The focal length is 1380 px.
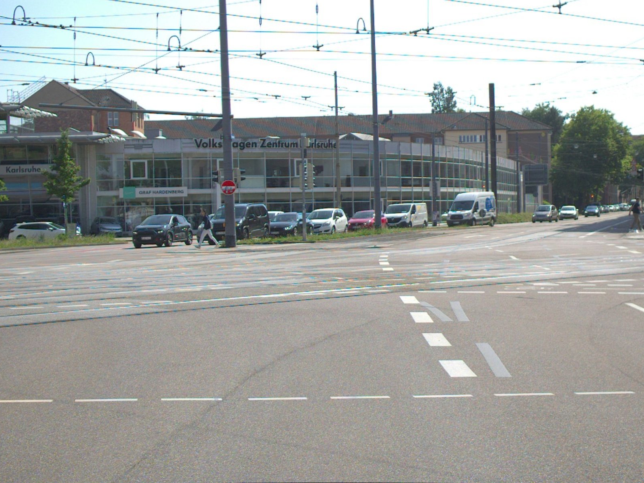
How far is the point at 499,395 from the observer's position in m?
11.9

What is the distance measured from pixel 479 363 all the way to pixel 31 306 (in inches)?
412

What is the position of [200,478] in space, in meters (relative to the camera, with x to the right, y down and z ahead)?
(-0.71, 1.38, 8.07)

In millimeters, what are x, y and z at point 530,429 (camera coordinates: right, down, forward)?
(1509, 1347, 9965)

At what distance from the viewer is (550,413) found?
1070 centimetres

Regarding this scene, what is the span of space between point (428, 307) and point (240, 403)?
32.8 ft

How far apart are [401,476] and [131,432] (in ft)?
8.13

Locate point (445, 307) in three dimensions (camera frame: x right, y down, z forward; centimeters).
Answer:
(189, 100, 2101)

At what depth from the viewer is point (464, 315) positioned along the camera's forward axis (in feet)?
65.5

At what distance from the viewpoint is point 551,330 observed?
1787 centimetres

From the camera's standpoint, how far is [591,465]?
8556 millimetres

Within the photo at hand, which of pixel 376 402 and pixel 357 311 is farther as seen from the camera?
pixel 357 311

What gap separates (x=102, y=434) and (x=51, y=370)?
4.06 metres

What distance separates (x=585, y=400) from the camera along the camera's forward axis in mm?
11458

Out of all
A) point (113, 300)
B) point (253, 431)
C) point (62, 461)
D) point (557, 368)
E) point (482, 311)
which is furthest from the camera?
point (113, 300)

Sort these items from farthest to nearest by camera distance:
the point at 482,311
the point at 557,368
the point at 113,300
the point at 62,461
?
1. the point at 113,300
2. the point at 482,311
3. the point at 557,368
4. the point at 62,461

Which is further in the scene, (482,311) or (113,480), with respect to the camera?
(482,311)

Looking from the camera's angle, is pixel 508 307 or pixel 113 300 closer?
pixel 508 307

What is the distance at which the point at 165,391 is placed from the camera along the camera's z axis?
39.5 ft

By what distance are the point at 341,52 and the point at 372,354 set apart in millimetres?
20151

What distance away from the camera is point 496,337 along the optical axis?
670 inches

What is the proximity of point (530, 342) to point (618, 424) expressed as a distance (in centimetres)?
616

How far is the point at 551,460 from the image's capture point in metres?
8.69
